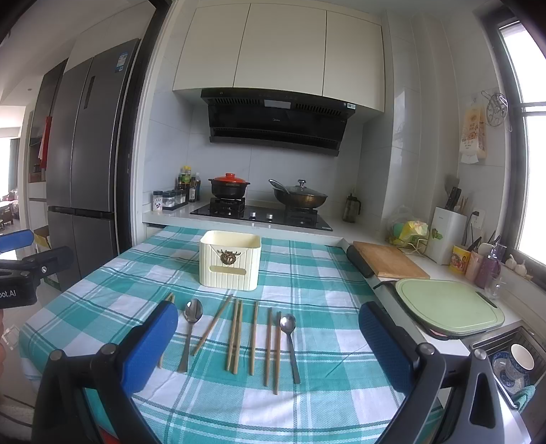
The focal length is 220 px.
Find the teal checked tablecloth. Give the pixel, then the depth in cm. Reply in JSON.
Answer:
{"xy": [306, 410], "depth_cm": 23.3}

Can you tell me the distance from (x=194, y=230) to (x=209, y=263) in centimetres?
49.4

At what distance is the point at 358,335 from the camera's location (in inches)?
16.67

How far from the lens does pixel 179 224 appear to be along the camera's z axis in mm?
1026

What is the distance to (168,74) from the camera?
959mm

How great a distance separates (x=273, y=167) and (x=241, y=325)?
1.26 meters

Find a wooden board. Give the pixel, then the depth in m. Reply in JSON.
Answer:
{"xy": [391, 262], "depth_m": 0.682}

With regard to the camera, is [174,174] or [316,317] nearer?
[316,317]

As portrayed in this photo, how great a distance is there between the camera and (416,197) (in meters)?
1.00

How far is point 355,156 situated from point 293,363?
1.49 metres

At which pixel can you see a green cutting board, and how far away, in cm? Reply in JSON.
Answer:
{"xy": [446, 306], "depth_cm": 41.2}

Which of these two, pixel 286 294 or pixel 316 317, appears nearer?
pixel 316 317

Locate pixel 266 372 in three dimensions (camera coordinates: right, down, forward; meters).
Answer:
(-0.010, 0.255, 0.309)

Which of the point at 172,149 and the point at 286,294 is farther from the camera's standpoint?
the point at 172,149

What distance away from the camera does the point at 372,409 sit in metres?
0.23

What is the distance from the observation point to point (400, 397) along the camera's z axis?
9.45 inches

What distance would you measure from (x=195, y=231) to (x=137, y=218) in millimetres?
340

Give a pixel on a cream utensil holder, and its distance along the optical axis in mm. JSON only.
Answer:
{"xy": [230, 259], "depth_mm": 546}

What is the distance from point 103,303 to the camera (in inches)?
15.13

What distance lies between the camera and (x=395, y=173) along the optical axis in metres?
1.02

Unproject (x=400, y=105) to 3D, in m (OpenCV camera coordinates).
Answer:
(0.704, -0.654, 0.941)
